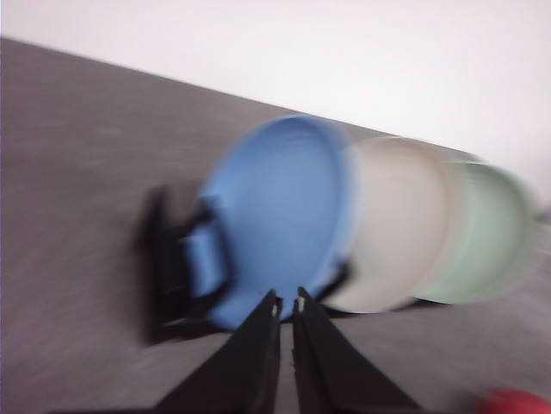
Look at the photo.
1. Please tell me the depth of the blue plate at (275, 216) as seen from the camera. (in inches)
15.3
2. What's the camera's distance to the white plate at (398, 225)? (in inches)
17.6
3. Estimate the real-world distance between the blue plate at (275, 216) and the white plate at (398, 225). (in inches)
5.9
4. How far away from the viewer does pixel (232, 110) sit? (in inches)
28.2
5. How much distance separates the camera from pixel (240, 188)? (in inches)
16.8
